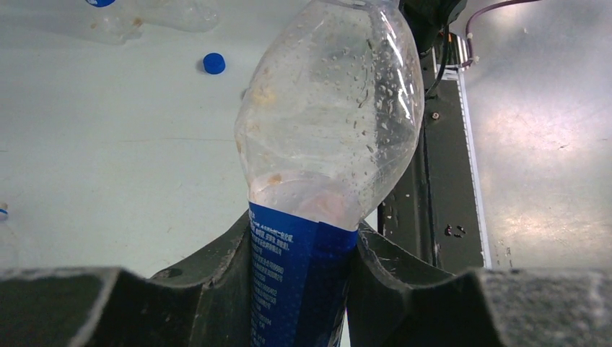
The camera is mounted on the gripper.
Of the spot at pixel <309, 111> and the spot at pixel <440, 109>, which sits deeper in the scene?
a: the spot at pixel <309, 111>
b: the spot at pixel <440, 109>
b
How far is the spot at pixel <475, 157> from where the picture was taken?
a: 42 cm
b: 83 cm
a
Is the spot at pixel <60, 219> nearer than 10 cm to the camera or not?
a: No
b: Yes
a
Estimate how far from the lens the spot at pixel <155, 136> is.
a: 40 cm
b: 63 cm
a
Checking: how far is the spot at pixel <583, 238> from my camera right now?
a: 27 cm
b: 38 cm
b
